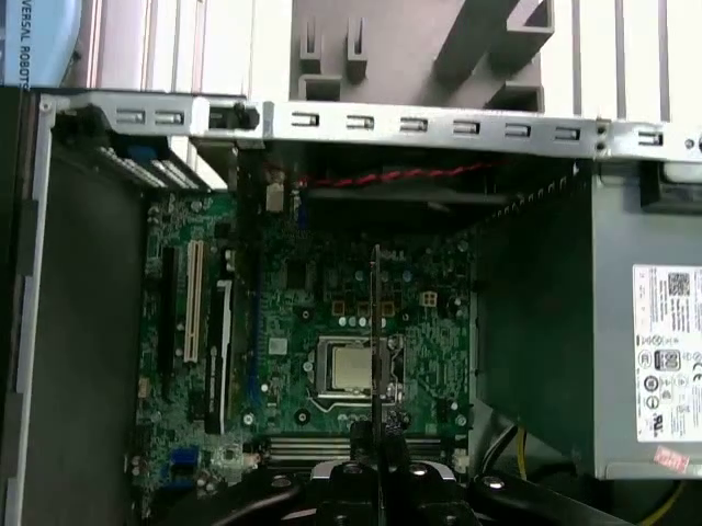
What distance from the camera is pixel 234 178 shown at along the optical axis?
0.851 feet

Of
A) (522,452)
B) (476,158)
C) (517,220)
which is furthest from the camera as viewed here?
(522,452)

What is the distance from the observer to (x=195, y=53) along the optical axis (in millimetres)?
347

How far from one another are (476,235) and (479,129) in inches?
6.70

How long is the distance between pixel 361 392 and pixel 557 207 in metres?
0.184

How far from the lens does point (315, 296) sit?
327 millimetres

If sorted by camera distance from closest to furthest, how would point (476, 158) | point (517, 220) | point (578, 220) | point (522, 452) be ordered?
point (476, 158) < point (578, 220) < point (517, 220) < point (522, 452)

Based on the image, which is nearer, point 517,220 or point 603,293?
point 603,293

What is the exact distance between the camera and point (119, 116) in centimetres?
17.0

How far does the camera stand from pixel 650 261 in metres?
0.195

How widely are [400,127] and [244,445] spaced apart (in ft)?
0.819

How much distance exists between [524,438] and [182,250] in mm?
283

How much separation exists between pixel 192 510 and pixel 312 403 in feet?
0.769

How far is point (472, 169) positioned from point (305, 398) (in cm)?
20.9

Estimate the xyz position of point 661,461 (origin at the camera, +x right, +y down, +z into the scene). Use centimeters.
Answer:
(13.8, 8.5, 18.9)

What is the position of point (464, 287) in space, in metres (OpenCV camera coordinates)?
(0.088, 0.014, 0.334)

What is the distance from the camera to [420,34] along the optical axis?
1.158 feet

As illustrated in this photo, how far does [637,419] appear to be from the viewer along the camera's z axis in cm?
19.0

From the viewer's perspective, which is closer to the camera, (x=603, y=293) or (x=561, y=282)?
(x=603, y=293)

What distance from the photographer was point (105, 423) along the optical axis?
0.899 feet

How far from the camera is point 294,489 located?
0.342 feet

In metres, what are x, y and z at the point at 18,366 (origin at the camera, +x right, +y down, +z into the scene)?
(-0.128, 0.038, 0.166)

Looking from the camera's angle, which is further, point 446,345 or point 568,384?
point 446,345
